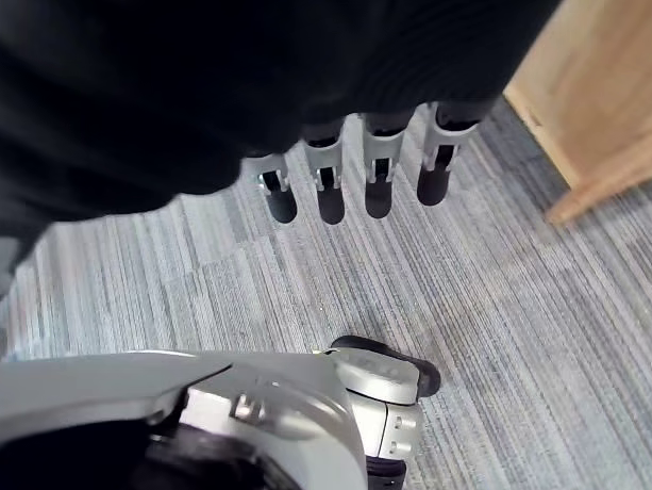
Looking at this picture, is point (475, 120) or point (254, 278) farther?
point (254, 278)

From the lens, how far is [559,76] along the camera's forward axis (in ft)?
1.311

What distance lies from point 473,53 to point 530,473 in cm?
60.3

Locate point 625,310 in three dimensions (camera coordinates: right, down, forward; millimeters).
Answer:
(444, 97, 506)

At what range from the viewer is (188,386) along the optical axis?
0.102m

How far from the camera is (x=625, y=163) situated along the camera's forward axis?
1.224 ft

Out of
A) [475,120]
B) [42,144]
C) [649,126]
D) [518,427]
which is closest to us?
[42,144]

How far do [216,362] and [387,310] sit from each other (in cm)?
47.4

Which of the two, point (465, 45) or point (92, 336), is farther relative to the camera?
point (92, 336)

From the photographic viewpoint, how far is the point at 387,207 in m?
0.181

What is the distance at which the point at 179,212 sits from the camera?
0.691m

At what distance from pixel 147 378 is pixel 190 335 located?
0.602 meters

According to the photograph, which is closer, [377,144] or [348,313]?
[377,144]

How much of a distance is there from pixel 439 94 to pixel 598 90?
0.393 metres

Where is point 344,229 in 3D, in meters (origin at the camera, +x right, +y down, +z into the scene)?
(0.033, -0.028, 0.625)

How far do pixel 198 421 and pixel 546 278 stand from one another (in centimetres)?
58.1

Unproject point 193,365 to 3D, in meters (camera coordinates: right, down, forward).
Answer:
(-0.048, 0.044, 0.119)

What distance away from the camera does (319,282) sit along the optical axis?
1.988 feet

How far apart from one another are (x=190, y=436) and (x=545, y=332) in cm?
56.6

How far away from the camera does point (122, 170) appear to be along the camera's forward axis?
0.072 meters

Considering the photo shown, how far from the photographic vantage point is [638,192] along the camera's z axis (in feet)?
1.805

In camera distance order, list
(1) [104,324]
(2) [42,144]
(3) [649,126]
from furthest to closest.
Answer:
(1) [104,324], (3) [649,126], (2) [42,144]

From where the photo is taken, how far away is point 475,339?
1.743ft
